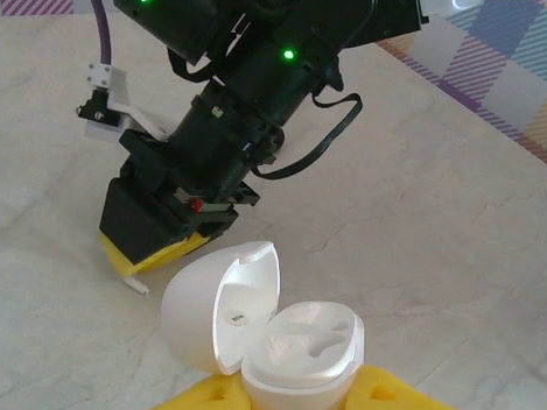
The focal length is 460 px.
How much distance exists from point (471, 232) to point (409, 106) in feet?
0.852

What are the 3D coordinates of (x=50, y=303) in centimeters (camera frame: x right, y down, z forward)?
(-15.3, 6.8, 31.8)

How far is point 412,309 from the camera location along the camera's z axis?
0.396m

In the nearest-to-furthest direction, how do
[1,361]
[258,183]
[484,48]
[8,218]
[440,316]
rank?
[1,361], [8,218], [440,316], [258,183], [484,48]

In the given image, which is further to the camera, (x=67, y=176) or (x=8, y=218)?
(x=67, y=176)

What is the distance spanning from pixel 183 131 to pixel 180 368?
15.8 centimetres

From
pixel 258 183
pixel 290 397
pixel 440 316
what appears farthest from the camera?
pixel 258 183

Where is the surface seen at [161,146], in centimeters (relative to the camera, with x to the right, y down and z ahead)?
(-7.1, -3.7, 29.8)

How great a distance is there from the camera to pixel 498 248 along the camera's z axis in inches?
19.32

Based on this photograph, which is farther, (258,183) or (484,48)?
(484,48)

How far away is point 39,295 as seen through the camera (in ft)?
1.051

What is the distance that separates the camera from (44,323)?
0.306 m

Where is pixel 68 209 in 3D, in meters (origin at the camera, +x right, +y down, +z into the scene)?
(-0.168, 0.004, 0.382)

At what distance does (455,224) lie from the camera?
0.503 m

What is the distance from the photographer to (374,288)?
402 mm

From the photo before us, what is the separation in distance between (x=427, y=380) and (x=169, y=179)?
247 mm

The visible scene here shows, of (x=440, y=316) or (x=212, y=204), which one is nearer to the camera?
(x=212, y=204)

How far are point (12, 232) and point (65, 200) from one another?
5.0 centimetres

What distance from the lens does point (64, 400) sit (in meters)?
0.274

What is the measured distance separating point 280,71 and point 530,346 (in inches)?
13.14

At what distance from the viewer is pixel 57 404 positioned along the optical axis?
0.891 ft

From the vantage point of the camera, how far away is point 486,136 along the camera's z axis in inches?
26.94
